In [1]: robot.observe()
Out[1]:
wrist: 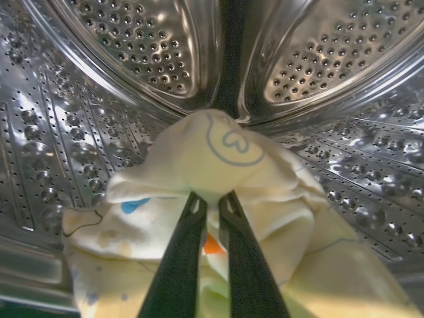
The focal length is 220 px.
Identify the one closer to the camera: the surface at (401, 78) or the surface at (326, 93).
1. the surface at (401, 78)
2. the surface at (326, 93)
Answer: 1
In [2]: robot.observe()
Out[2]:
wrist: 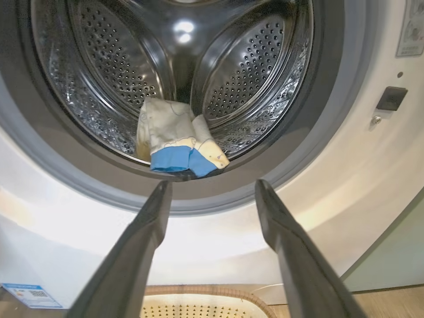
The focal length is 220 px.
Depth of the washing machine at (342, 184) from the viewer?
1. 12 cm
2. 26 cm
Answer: 2
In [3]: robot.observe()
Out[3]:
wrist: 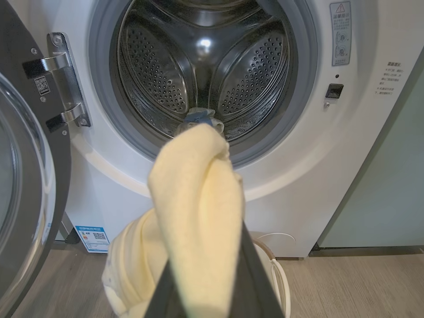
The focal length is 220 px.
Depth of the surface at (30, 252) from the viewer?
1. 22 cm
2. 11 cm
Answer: 1
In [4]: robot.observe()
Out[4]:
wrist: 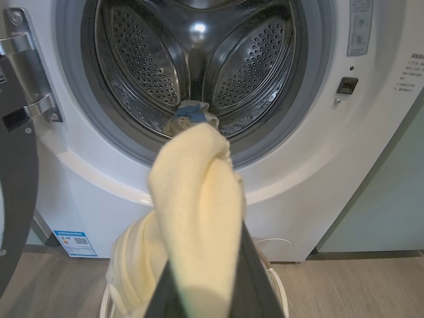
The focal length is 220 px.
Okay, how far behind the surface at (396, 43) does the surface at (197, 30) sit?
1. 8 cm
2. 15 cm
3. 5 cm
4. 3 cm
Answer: 1
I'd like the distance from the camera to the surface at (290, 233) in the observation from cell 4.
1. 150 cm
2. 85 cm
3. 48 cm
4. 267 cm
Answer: 3
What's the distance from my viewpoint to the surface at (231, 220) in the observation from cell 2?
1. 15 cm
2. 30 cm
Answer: 2
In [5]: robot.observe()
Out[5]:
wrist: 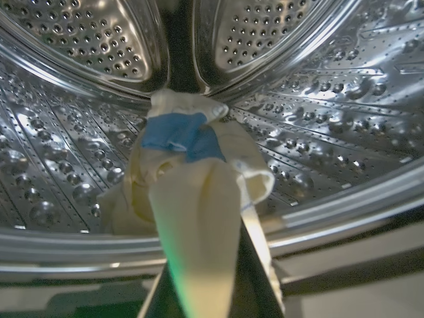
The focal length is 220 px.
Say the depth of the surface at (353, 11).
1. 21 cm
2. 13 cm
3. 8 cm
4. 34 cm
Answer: 1
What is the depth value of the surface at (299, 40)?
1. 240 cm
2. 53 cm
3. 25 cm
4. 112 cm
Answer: 3
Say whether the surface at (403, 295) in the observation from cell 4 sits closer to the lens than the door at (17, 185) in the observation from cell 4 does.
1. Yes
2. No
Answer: 2
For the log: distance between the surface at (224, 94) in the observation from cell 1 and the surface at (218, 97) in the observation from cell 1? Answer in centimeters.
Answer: 1 cm
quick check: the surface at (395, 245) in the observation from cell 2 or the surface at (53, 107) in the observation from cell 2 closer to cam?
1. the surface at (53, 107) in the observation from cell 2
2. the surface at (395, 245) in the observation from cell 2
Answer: 1
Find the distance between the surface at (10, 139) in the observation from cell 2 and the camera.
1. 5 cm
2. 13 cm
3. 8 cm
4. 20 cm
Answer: 4
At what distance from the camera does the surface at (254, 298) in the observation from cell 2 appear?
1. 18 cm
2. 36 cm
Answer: 2
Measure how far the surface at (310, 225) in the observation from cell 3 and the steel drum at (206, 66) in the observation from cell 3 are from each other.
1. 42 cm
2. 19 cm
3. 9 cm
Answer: 1
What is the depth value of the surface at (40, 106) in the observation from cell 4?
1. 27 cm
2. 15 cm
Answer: 1
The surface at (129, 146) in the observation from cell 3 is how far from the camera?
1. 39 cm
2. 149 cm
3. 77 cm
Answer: 1
